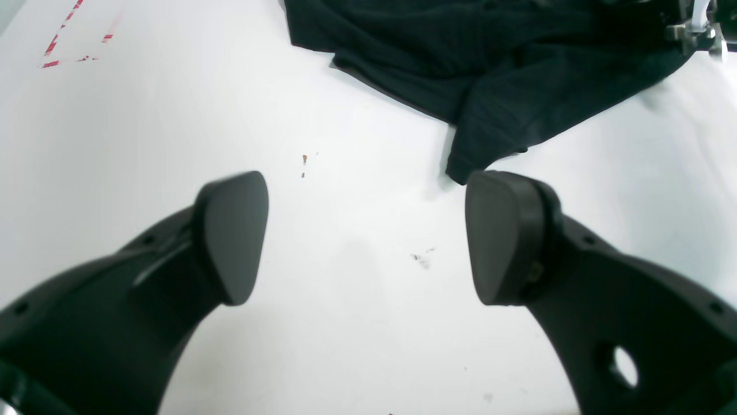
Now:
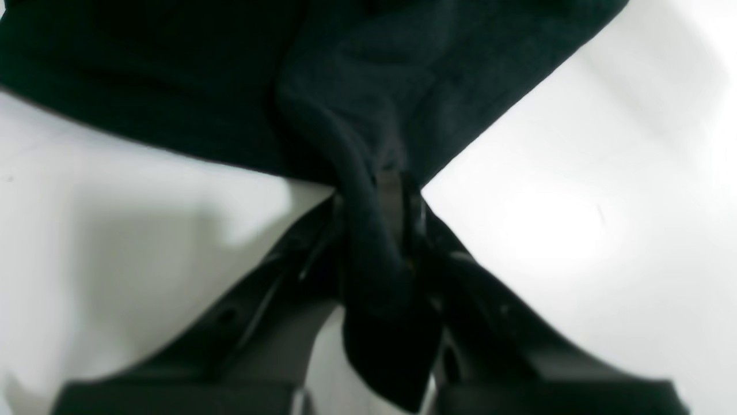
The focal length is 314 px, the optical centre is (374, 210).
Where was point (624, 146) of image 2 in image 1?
[648, 145]
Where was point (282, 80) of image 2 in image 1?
[480, 97]
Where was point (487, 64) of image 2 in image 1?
[573, 100]
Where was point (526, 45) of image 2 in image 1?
[595, 94]
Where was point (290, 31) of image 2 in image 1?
[483, 80]
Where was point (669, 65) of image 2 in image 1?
[683, 112]
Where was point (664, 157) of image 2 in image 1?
[672, 153]
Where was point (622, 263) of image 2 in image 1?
[638, 193]
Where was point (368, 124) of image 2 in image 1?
[515, 116]
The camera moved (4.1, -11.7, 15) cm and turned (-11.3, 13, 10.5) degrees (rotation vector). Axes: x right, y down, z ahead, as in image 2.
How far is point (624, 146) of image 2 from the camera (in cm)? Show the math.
Same point in image 1: (648, 145)
Lens distortion: small
With the camera's turn undone = (648, 145) rotated by (11.3, -13, -10.5) degrees = (536, 52)
Parallax in y = 52 − 146 = -94 px
Pixels from centre = 52 − 210 = -158 px
Depth = (focal length × move down − pixels from centre × move ahead) ÷ parallax = (314 × (-11.7) − (-158) × 15) ÷ (-94) = (-3673.8 − (-2370)) ÷ (-94) = -1303.8 ÷ (-94) = 13.9 cm
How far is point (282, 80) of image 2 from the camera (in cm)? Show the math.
Same point in image 1: (480, 97)
Lens distortion: small
With the camera's turn undone = (480, 97) rotated by (11.3, -13, -10.5) degrees = (383, 15)
Parallax in x = 383 − 282 = 101 px
Pixels from centre = 383 − 374 = 9 px
Depth = (focal length × move right − pixels from centre × move ahead) ÷ parallax = (314 × 4.1 − 9 × 15) ÷ 101 = (1287.4 − 135) ÷ 101 = 1152.4 ÷ 101 = 11.4 cm
